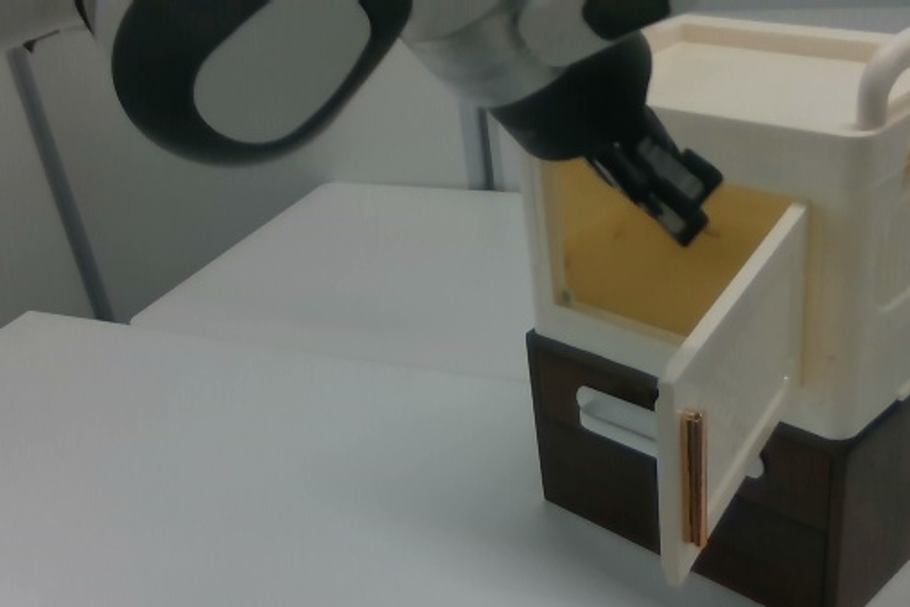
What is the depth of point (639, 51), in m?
0.486
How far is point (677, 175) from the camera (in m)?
0.510
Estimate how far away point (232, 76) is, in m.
0.385
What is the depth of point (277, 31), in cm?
37.6
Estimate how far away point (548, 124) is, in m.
0.483
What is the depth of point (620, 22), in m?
0.428
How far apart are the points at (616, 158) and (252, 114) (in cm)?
19.8
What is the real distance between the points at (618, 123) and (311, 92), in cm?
15.6
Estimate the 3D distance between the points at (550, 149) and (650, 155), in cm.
4.9
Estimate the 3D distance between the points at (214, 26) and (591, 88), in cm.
17.3
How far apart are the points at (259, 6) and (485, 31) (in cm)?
9.7
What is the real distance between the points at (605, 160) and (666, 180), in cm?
3.2
